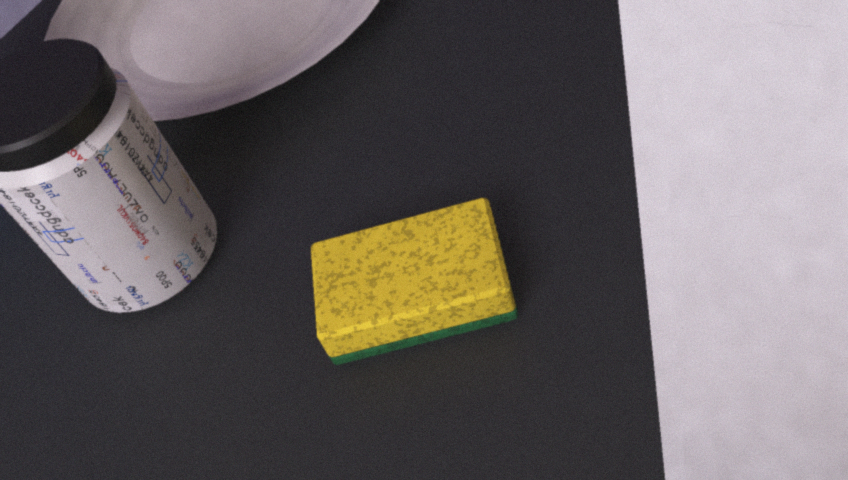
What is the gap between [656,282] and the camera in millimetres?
255

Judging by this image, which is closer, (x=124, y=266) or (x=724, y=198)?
(x=724, y=198)

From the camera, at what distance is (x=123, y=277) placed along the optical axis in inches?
17.71

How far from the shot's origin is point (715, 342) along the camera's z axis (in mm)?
266

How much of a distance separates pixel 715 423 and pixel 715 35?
16.3 centimetres

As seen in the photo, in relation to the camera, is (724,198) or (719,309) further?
(719,309)

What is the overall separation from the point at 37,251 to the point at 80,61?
0.157 meters

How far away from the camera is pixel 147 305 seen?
46.8cm

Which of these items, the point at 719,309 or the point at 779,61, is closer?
the point at 779,61

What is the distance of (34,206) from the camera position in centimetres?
40.8

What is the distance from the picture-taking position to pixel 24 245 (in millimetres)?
531

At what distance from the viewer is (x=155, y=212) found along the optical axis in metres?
0.439

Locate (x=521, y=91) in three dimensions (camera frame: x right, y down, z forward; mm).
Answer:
(54, -82, 511)

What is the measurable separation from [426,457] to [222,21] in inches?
14.05

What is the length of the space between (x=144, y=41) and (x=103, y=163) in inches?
9.67

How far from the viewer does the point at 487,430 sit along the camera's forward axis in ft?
1.273

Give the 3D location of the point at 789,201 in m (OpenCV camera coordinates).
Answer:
(0.085, -0.009, 0.214)
